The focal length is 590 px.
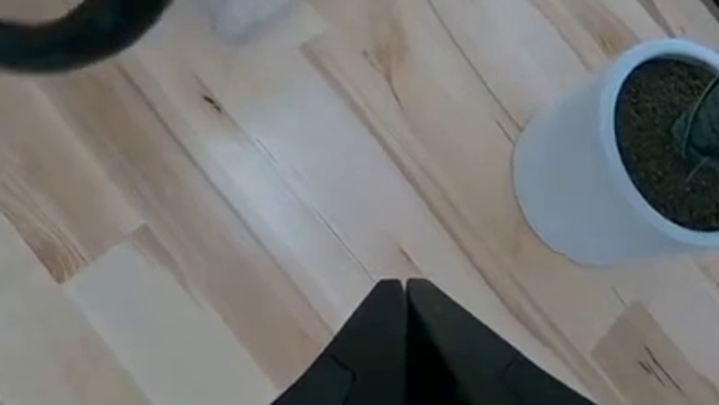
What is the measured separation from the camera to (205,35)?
29.0 centimetres

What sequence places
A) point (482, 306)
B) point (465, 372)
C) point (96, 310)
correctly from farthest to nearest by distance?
point (482, 306), point (96, 310), point (465, 372)

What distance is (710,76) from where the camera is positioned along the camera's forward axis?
0.907 feet

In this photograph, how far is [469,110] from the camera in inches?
12.65

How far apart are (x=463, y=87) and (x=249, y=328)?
17.0 cm

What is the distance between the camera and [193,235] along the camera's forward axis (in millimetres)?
268

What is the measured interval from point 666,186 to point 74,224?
258 millimetres

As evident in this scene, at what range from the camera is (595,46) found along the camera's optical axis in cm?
35.4

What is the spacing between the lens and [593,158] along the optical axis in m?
0.255

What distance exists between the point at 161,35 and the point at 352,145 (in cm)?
10.7

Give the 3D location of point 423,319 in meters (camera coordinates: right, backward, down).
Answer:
(0.009, -0.086, 0.017)

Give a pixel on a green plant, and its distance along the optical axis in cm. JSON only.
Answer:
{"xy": [632, 164], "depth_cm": 25.3}

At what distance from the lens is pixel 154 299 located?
0.258 m

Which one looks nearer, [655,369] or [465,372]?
[465,372]

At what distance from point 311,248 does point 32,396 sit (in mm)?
133

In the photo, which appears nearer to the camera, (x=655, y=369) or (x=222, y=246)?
(x=222, y=246)

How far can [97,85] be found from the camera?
270 mm

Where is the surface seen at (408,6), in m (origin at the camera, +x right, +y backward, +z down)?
(0.027, -0.325, -0.107)
